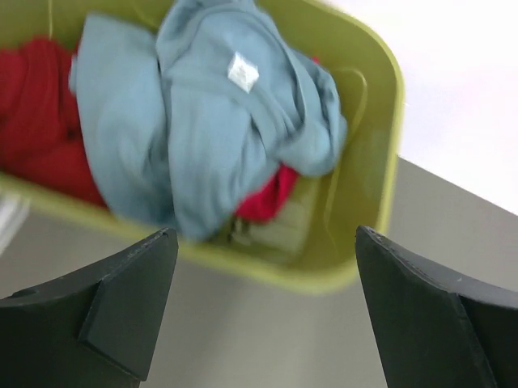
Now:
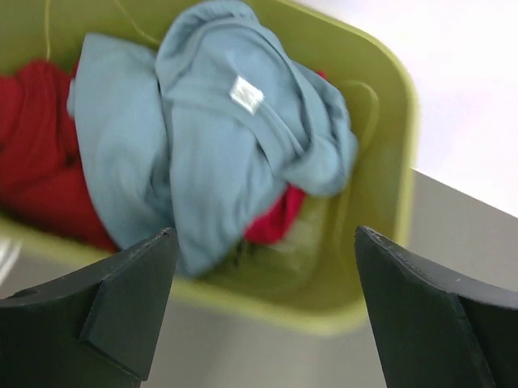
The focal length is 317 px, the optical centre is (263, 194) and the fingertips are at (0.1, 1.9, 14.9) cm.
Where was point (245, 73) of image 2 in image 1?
[242, 54]
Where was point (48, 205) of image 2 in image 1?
[50, 176]
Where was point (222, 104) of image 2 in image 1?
[219, 83]
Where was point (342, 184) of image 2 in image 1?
[332, 165]
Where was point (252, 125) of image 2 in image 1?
[248, 104]
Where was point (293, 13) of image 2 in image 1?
[289, 0]
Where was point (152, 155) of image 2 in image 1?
[151, 131]
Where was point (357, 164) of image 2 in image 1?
[346, 148]
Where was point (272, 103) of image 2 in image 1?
[267, 84]
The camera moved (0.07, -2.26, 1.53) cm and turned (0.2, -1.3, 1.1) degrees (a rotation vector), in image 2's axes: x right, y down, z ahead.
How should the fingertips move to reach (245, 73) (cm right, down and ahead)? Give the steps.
In image 1: (242, 54)
Lens distortion: small, but the shift is too small to rely on once the turn is undone
Depth ≈ 29.2 cm
Right of the camera = (x - centre x) × depth / focal length = (245 - 263) × 29.2 / 317 = -1.7 cm
Down from the camera = (y - centre y) × depth / focal length = (73 - 194) × 29.2 / 317 = -11.1 cm
Offset = (right, down, depth) - fingertips = (-1.7, -11.1, 29.2) - (0.1, 1.9, 14.9) = (-1.8, -13.0, 14.3) cm
Between the fingers? no
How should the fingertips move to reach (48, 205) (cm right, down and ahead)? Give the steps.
In image 1: (50, 176)
Lens distortion: small
With the camera's turn undone = (50, 176) rotated by (-0.2, 1.3, -1.1) degrees = (60, 181)
Disparity in y = 181 - 205 = -24 px
Pixels from centre = 181 - 194 = -13 px
Depth = (focal length × move down - pixels from centre × move ahead) / disparity = (317 × (-2.26) - (-13) × 1.53) / (-24) = (-716.42 - (-19.89)) / (-24) = -696.53 / (-24) = 29.0 cm
Right of the camera ≈ -19.9 cm
Down from the camera ≈ 1.0 cm
Offset = (right, down, depth) - fingertips = (-19.9, 1.0, 29.0) - (0.1, 1.9, 14.9) = (-20.0, -0.9, 14.1) cm
Between the fingers? no
